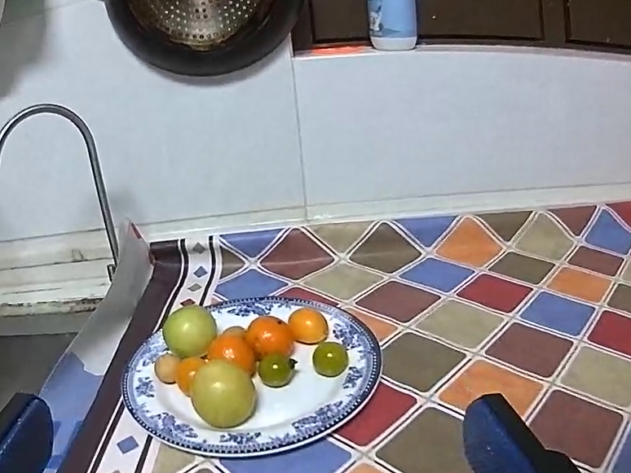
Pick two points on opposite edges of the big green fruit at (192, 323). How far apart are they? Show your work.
Actual span: about 4.7 cm
Edge pixels: (174, 352), (203, 308)
Span in the image = sqrt((203 - 174)^2 + (352 - 308)^2) = 53 px
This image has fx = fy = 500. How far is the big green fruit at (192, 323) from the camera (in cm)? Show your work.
Distance = focal length * actual span / span in the image = 500 * 4.7 / 53 = 44.3 cm
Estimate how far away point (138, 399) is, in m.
0.393
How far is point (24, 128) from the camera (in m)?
0.592
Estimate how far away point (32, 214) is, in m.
0.642
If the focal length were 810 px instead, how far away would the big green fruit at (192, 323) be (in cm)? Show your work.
Distance = focal length * actual span / span in the image = 810 * 4.7 / 53 = 71.8 cm
